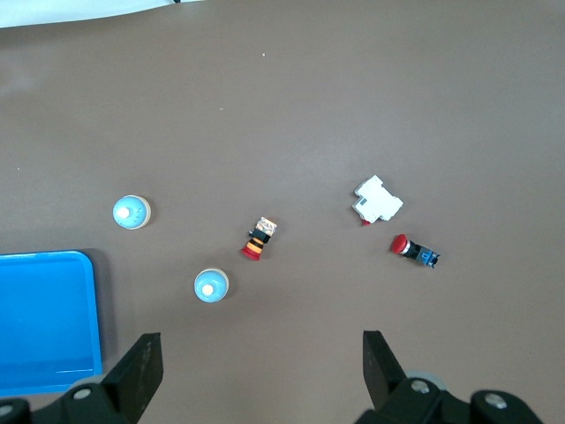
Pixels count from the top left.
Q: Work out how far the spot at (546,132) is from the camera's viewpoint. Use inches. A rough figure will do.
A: approximately 25 in
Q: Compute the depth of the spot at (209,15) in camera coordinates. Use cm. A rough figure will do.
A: approximately 64 cm
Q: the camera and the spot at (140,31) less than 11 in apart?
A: no
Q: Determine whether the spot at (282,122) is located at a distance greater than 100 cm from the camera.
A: no
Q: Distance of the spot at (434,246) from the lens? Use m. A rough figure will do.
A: approximately 0.65 m
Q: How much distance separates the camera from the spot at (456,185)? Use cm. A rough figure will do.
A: approximately 64 cm
